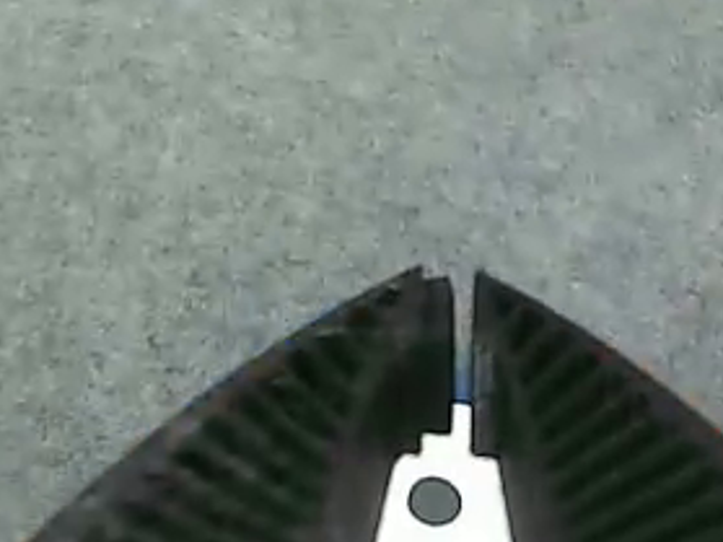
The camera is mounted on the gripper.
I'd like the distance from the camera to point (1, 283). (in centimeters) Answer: 31.5 cm
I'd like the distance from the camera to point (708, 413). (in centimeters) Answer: 33.5 cm
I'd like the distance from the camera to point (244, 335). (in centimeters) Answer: 32.1 cm
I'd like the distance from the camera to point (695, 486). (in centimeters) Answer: 9.7 cm
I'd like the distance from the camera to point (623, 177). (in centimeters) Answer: 34.5 cm
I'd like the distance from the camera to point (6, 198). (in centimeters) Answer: 31.9 cm
